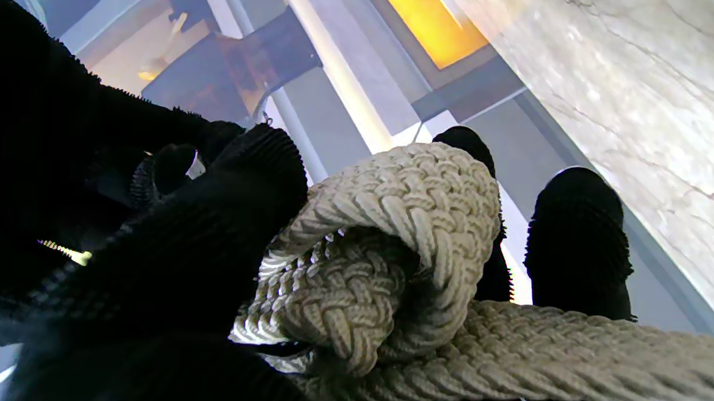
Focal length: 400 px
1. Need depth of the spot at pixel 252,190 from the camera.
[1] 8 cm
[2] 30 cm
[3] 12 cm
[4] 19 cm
1
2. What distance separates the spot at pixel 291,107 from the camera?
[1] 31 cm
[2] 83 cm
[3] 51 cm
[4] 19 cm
3
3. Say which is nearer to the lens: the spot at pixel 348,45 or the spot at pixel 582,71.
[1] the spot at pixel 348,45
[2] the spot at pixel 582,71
2
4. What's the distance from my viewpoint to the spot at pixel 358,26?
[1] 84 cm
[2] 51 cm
2
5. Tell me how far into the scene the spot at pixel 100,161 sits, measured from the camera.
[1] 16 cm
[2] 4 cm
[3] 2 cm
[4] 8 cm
1
